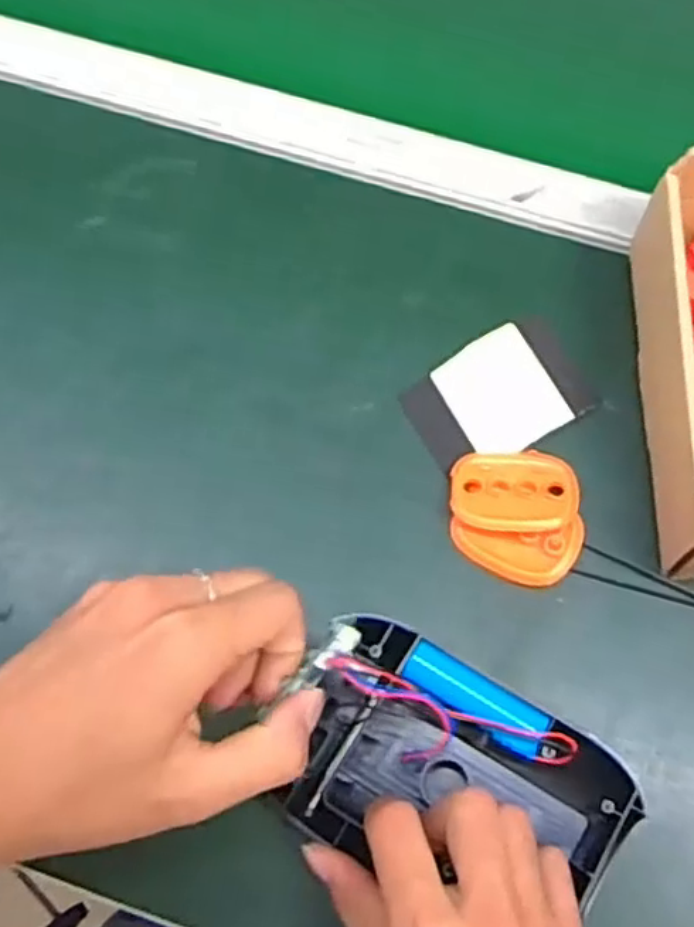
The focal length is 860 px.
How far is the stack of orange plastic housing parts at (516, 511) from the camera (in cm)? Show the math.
Endpoints: (525, 450), (525, 587)
Real size ≈ 6.9 cm
Size in the image = 587 − 450 = 137 px
Depth = focal length × real size ÷ size in the image = 860 × 6.9 ÷ 137 = 43.3 cm
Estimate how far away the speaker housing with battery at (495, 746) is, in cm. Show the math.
Endpoints: (303, 662), (617, 852)
Real size ≈ 16.1 cm
Size in the image = √((617 − 303)² + (852 − 662)²) = 367 px
Depth = focal length × real size ÷ size in the image = 860 × 16.1 ÷ 367 = 37.7 cm
